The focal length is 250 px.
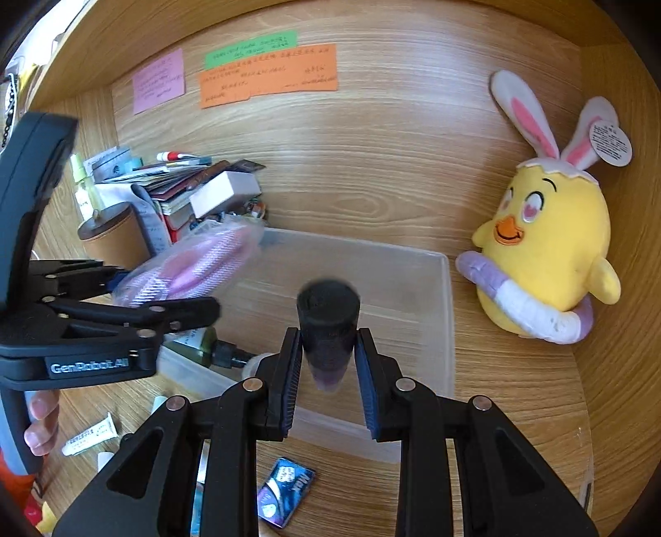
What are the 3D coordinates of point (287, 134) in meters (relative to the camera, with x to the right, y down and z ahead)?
(-0.050, -0.182, 0.296)

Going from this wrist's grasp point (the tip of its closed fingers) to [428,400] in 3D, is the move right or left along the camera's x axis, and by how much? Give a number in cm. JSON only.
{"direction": "right", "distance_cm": 3.0}

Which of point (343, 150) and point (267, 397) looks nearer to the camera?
point (267, 397)

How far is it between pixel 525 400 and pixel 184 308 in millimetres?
274

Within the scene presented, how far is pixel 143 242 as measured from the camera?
0.954 ft

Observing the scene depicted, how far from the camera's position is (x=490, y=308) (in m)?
0.205

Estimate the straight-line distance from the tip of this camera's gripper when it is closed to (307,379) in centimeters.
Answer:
8.6

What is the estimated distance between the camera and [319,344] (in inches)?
3.91

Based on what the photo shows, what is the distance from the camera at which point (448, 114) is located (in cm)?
22.5

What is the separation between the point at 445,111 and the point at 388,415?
0.300m

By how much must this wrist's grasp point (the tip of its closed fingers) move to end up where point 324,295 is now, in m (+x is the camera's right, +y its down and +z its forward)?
(-0.002, -0.028, -0.028)

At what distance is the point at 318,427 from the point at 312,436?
0.154 ft

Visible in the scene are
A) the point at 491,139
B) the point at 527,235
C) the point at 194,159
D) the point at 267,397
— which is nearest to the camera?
the point at 267,397

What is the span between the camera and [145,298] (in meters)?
0.127

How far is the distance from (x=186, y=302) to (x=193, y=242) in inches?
1.76

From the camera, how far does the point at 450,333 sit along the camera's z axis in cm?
13.9

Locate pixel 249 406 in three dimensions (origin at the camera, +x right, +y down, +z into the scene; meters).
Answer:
(-0.023, 0.040, 0.068)

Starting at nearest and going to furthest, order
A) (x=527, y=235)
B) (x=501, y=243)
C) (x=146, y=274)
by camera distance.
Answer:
(x=146, y=274), (x=527, y=235), (x=501, y=243)

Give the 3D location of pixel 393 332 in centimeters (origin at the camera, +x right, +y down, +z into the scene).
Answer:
(6.5, 5.6, 23.4)

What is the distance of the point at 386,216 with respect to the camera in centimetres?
32.6

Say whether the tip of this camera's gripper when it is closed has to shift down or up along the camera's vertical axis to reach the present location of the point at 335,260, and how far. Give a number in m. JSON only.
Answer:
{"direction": "up", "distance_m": 0.050}

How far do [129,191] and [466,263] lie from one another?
1.293ft

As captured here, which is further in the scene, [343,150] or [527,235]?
[343,150]

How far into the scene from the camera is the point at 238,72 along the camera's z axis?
0.817 ft

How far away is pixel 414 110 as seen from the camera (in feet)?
0.771

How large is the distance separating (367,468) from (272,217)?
340 millimetres
